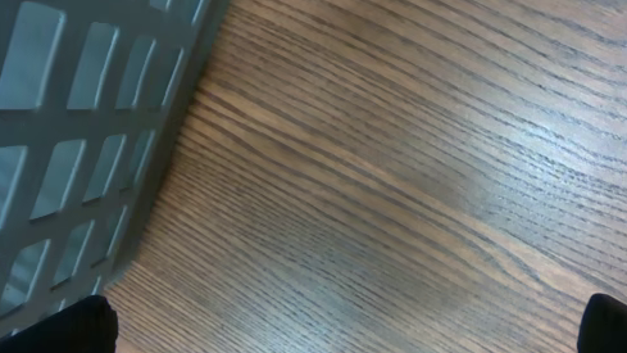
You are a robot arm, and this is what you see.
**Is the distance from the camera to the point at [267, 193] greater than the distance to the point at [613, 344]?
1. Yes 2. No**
1

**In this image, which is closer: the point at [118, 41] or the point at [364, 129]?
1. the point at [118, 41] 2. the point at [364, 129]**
1

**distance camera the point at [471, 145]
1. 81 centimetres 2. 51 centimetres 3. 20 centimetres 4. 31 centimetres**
3

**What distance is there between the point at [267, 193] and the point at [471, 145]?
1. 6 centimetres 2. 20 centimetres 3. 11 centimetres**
3

